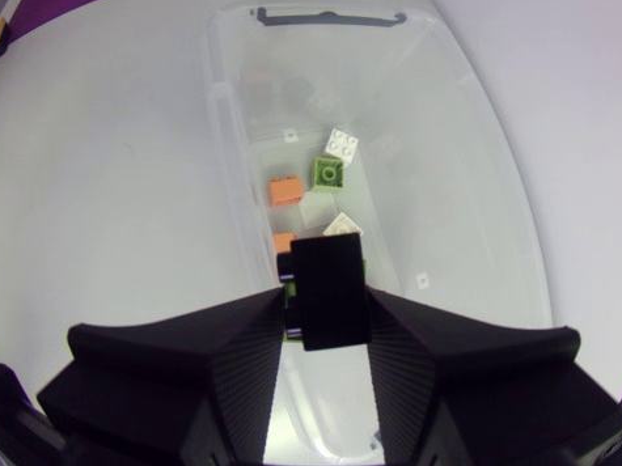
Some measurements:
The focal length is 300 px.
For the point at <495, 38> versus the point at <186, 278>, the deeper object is the point at <495, 38>.
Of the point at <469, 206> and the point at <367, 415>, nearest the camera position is the point at <367, 415>.
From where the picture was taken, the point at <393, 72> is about 9.6 inches away.
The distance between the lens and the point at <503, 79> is 15.3 inches.
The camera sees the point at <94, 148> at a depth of 10.9 inches.
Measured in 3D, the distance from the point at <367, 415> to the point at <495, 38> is 24.3 inches.
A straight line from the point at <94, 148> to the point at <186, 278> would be 7.6 inches long.
